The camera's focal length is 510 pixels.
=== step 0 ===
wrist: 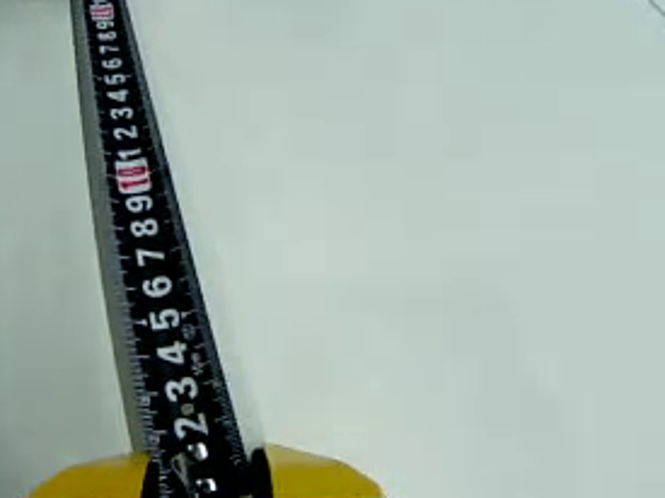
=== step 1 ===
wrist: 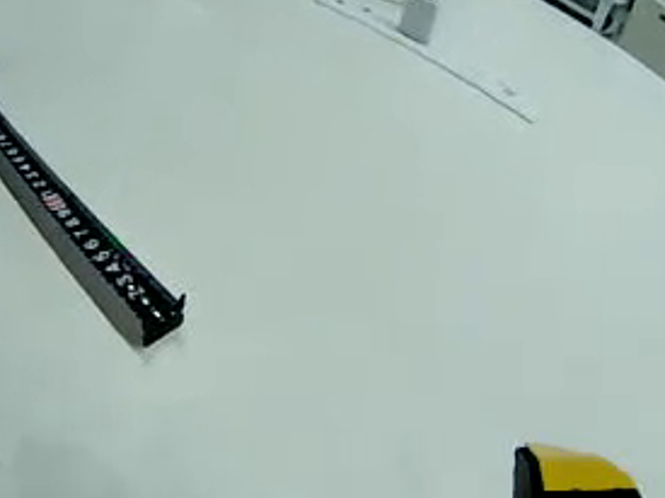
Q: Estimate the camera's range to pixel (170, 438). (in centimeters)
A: About 20.7 centimeters from the camera.
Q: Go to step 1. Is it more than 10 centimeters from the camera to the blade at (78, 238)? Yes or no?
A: Yes
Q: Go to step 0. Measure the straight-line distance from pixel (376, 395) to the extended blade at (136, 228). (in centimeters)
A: It comes to 8.7 centimeters.
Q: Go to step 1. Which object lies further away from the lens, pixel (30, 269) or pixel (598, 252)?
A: I'd go with pixel (598, 252).
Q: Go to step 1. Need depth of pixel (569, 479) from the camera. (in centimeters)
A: I'd estimate 9.5 centimeters.
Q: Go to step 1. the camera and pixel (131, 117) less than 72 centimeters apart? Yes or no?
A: Yes
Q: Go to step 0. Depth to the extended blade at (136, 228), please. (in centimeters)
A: I'd estimate 14.5 centimeters.
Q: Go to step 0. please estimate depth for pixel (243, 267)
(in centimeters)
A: Close to 15.9 centimeters.
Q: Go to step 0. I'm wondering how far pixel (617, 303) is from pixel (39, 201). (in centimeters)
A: roughly 22.0 centimeters
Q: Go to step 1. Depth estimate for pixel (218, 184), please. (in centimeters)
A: The depth is 31.8 centimeters.
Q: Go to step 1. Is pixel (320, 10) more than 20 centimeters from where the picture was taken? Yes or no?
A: Yes
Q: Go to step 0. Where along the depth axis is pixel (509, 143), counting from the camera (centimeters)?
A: It's roughly 21.0 centimeters from the lens.
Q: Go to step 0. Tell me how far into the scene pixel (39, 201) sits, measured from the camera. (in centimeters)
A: Roughly 15.5 centimeters.
